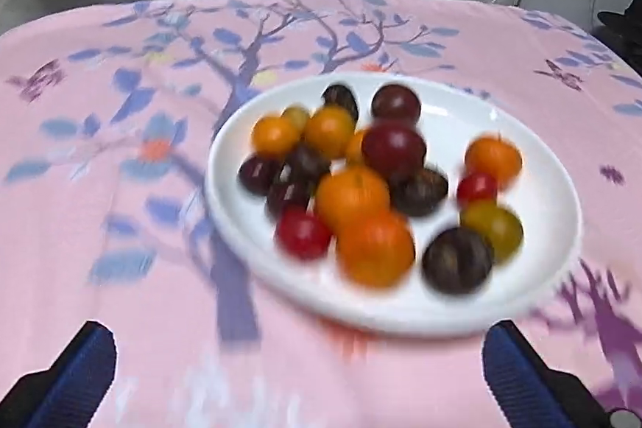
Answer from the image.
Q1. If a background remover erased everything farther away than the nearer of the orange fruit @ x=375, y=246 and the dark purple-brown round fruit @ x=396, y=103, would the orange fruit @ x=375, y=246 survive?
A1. yes

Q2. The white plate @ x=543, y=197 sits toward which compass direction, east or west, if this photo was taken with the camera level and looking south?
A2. west

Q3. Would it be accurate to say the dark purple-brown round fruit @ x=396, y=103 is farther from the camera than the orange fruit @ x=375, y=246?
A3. yes

